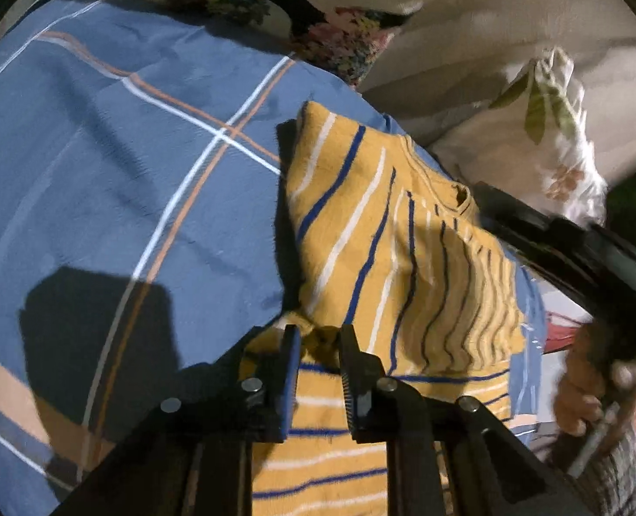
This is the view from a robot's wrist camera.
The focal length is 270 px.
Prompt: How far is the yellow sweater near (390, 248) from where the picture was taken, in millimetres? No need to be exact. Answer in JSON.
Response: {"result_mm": 182}

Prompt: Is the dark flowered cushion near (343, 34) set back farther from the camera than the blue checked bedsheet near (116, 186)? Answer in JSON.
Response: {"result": true}

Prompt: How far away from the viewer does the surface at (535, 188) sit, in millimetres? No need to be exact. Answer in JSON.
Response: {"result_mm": 284}

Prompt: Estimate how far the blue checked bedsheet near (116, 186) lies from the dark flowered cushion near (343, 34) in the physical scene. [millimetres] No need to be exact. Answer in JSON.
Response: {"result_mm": 225}

